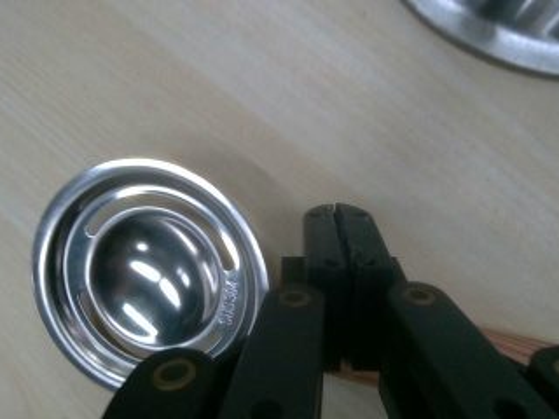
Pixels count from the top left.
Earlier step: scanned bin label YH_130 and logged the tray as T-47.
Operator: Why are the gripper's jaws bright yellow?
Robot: They aren't yellow; the gripper's jaws are black.
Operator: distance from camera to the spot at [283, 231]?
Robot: 122 mm
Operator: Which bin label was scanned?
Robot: YH_130
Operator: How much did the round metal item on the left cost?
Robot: The photo doesn't show its price, so I can't tell.
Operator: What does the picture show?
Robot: A black gripper is over a light wood-grain surface, with a shiny round slotted metal item on the left and part of another metal object at the top right.
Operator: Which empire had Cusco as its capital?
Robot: The Inca Empire
